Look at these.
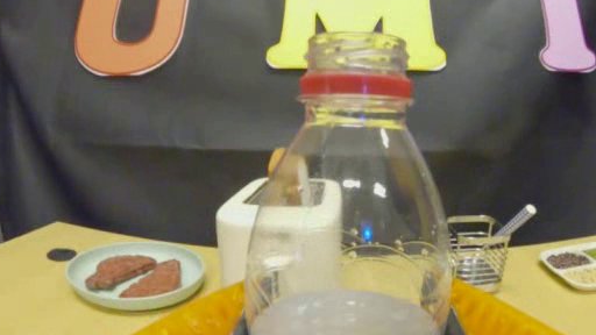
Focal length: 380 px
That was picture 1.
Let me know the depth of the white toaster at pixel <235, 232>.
around 0.329 meters
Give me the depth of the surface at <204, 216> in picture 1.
around 0.701 meters
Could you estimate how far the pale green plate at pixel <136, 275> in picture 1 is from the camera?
around 0.474 meters
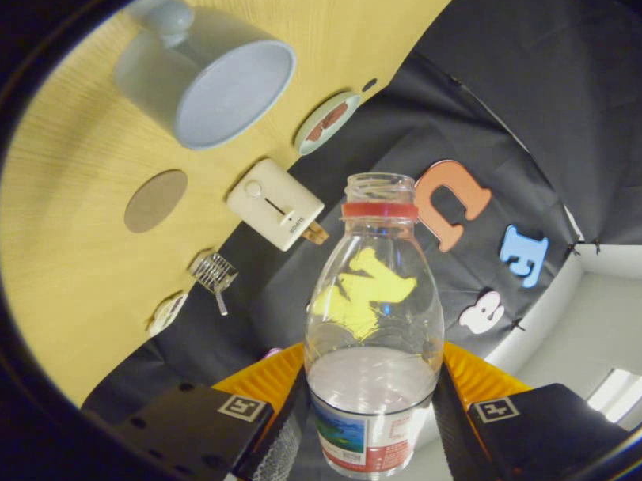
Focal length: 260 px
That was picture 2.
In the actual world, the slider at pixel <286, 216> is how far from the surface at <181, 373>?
around 1.071 meters
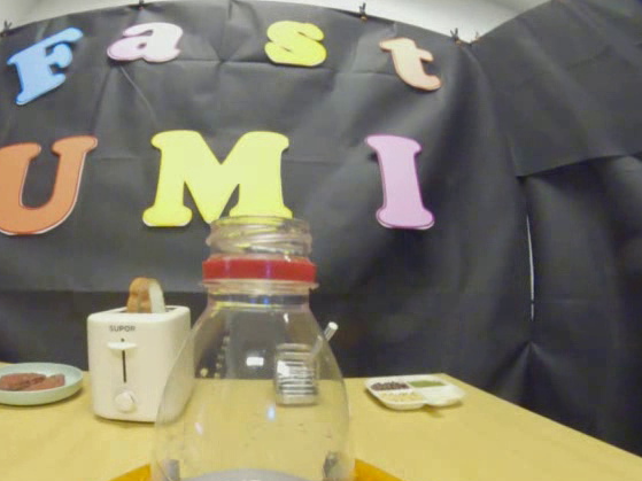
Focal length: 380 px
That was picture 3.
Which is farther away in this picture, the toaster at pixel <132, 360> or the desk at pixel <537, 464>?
the toaster
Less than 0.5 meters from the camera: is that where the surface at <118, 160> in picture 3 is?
no
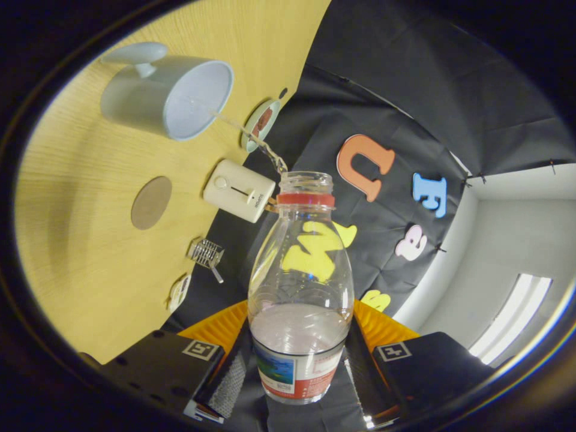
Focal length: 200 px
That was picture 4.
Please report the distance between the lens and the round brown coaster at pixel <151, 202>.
around 0.249 meters
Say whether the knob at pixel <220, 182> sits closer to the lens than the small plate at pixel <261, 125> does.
yes
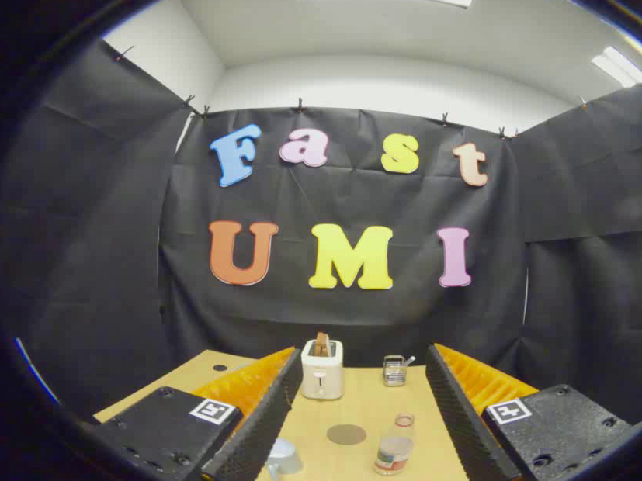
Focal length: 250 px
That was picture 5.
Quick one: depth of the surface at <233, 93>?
around 1.277 meters
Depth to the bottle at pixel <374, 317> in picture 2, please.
around 0.085 meters
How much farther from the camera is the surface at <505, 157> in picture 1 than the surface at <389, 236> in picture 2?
0.559 meters
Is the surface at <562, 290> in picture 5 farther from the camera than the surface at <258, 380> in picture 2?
yes
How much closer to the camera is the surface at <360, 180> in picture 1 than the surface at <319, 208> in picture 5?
0.992 meters
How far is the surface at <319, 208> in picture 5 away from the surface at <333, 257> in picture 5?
around 0.247 meters
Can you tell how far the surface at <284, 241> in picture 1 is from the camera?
around 0.091 meters
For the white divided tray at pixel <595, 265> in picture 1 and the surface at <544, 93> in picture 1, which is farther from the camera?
the surface at <544, 93> in picture 1
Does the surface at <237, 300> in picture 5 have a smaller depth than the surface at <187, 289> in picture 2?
no
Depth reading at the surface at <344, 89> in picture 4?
around 0.754 meters
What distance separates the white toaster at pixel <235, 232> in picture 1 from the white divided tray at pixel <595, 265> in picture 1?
around 0.486 meters
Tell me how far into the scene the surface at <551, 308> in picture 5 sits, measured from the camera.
around 0.756 meters
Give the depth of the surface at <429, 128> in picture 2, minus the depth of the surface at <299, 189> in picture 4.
0.671 meters
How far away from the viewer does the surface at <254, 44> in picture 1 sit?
around 0.671 meters
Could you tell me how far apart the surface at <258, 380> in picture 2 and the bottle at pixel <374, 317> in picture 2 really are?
around 0.058 meters
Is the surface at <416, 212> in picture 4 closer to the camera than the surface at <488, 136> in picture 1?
no
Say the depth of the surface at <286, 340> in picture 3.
around 0.087 meters
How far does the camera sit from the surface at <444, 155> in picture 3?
around 1.013 meters
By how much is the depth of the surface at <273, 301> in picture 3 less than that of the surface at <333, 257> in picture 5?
0.943 meters
